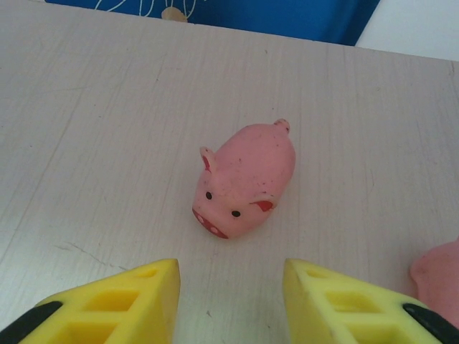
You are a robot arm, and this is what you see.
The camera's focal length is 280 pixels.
Prompt: Is the closest approach of the TCP's axis to the small pink plastic pig located at [244, 178] within 1 centimeter? Reply YES or NO.
Response: NO

Prompt: What is the depth value of the small pink plastic pig located at [244, 178]?
Response: about 9.6 centimeters

